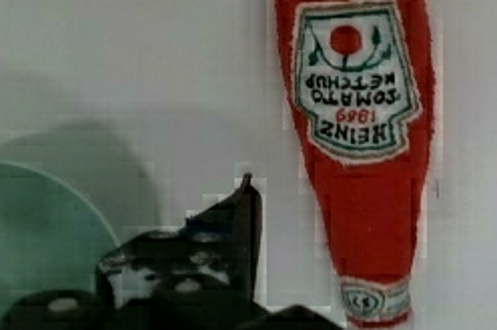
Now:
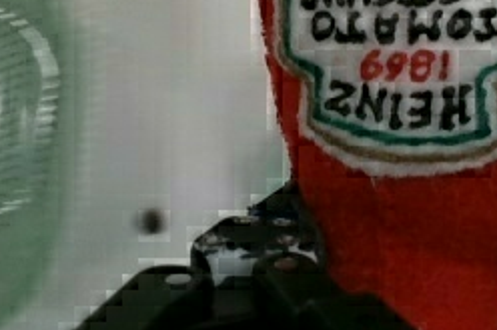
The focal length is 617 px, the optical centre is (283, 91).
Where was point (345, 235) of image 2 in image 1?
moved
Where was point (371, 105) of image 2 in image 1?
moved
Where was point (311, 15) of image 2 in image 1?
moved
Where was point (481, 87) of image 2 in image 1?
moved
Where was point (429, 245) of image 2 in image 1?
moved
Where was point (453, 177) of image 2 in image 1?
moved
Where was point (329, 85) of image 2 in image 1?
moved
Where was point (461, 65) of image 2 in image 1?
moved
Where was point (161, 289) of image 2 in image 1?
on the gripper
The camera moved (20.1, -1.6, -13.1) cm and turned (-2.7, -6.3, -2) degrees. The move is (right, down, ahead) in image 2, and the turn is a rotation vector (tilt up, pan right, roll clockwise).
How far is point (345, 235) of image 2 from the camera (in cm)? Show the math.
In image 1: it moved, so can't triangulate
Depth ≈ 13.0 cm
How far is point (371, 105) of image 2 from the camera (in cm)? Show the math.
In image 1: it moved, so can't triangulate
Depth ≈ 12.5 cm
